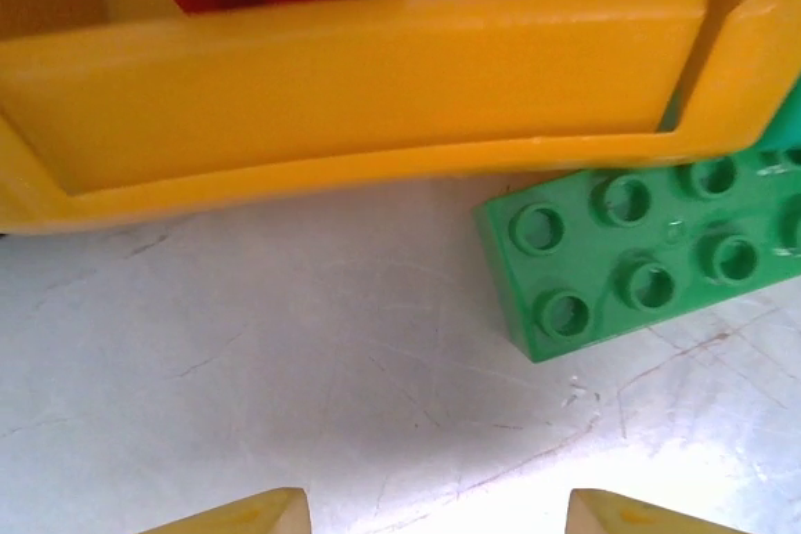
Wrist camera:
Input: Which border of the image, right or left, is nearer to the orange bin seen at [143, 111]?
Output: left
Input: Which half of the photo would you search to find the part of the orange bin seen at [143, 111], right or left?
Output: left
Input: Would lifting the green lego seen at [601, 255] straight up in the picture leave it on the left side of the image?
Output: no
